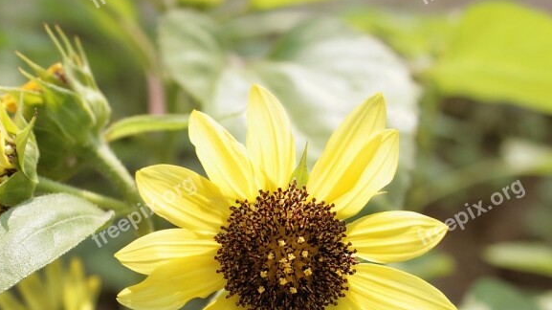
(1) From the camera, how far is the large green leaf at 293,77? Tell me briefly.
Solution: The depth of the large green leaf at 293,77 is 0.442 m.
